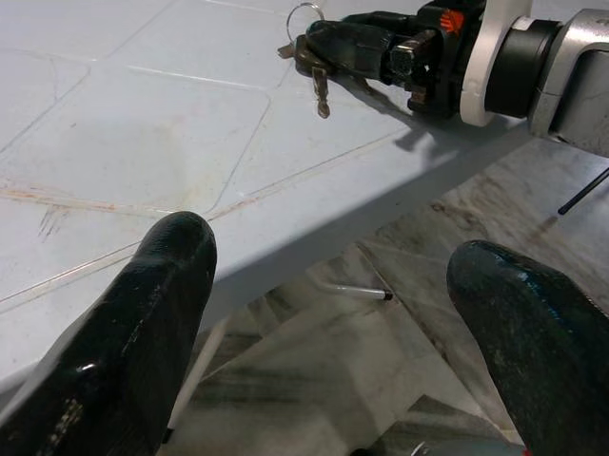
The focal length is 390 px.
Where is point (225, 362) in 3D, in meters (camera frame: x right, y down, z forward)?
(-0.175, 0.293, 0.844)

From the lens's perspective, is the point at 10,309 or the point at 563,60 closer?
the point at 10,309

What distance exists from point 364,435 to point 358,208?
2.534 ft

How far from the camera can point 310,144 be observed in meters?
0.21

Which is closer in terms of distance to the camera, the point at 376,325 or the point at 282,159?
the point at 282,159

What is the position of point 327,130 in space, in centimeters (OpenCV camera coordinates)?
(1.3, -5.8, 22.4)

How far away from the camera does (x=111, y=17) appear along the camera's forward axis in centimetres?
27.6

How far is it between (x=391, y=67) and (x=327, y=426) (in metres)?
0.79

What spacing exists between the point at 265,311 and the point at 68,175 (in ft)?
2.46

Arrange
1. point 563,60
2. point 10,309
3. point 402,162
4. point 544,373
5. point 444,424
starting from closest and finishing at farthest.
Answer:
point 544,373 → point 10,309 → point 563,60 → point 402,162 → point 444,424

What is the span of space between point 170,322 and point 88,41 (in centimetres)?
26.2

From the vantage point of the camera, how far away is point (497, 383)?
80 mm

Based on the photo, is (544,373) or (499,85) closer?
(544,373)

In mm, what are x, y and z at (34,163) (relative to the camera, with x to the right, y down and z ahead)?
(-131, -32, 185)

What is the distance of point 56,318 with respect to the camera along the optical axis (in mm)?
141

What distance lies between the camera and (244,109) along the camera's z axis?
0.748 feet

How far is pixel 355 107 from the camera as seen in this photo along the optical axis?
0.24 metres

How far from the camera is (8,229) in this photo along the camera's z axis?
163 mm

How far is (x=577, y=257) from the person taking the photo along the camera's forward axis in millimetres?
1156

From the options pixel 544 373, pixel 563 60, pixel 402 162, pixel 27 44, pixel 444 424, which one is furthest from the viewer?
pixel 444 424

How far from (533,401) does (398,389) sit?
0.87 m

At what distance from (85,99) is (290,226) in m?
0.14

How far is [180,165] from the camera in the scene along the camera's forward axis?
0.639 feet
